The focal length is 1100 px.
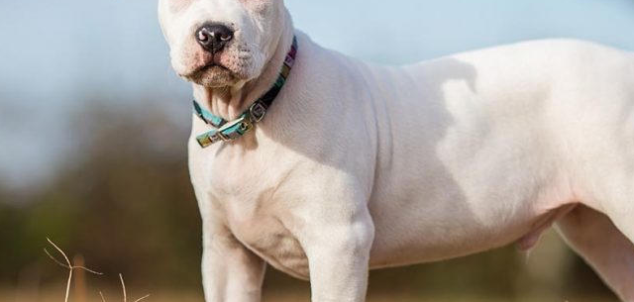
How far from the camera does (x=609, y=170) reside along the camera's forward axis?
14.1 ft

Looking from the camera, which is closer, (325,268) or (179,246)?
(325,268)

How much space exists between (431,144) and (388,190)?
27 centimetres

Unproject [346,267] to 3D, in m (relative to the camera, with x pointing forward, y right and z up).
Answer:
(3.83, 0.10, -0.40)

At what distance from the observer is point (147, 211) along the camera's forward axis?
734 inches

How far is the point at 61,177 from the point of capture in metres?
19.6

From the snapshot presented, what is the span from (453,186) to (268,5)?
1.12m

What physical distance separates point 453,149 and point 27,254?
16637 millimetres

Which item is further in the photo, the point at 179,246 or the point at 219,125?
the point at 179,246

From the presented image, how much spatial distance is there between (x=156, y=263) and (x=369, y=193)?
1492 centimetres

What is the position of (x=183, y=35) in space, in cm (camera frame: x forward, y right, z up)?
(361, -44, 38)

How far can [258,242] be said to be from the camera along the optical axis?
4049 mm

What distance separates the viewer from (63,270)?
1681 centimetres

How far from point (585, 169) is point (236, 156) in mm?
1394

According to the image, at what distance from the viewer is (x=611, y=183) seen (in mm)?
4305

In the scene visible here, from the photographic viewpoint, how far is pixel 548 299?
58.8 feet

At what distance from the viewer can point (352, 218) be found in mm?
3888

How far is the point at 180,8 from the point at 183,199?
1496 centimetres

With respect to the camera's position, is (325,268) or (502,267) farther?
(502,267)

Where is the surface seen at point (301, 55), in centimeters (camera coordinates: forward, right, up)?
(409, -6, 35)

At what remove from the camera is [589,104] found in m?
4.35
